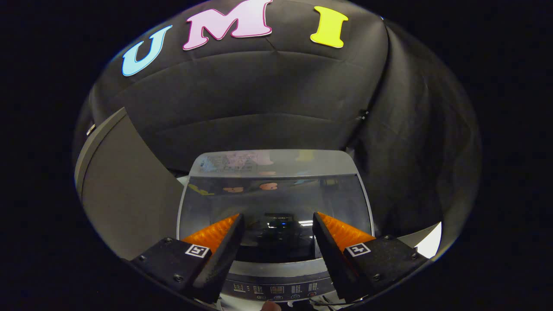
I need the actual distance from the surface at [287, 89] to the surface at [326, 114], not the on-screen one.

25.0 cm.

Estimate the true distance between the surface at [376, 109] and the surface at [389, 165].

35.0 cm.

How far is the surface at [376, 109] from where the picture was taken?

58.2 cm.

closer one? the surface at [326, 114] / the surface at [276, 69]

The surface at [276, 69].

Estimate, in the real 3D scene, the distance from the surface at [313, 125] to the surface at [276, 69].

37.2 cm.

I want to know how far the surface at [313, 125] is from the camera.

69.9 cm.

